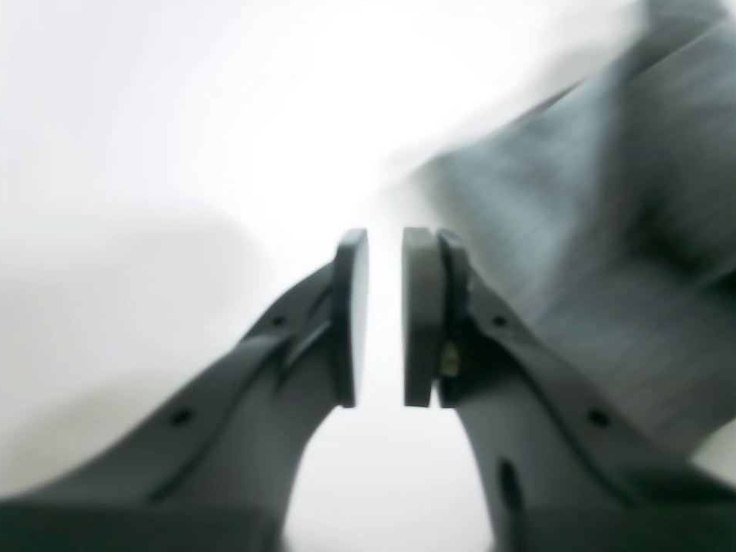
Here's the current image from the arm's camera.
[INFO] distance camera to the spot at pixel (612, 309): 205 mm
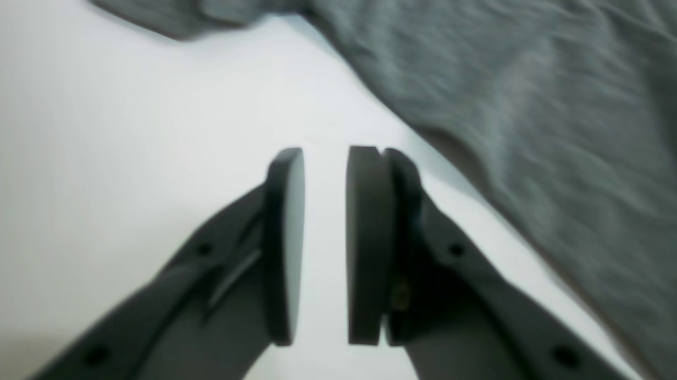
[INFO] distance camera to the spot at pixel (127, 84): 272 mm
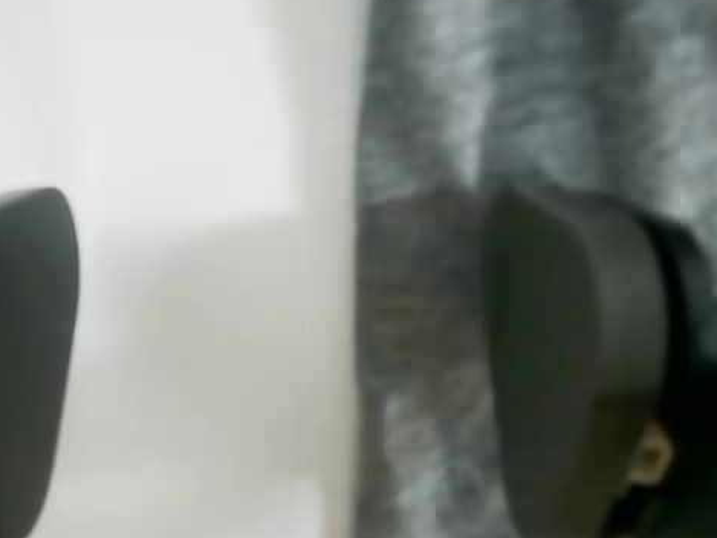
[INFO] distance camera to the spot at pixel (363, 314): 132 mm
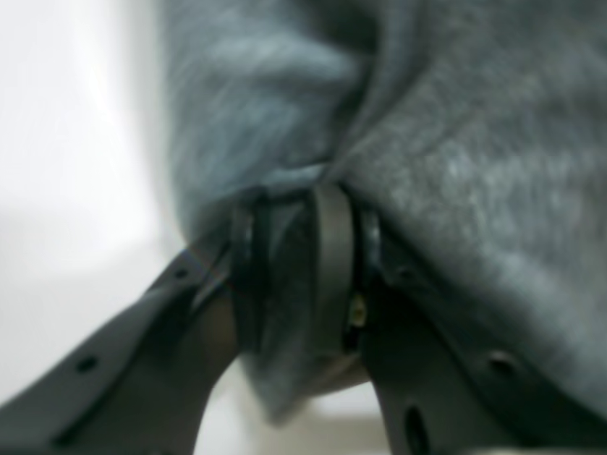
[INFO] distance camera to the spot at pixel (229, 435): 117 mm
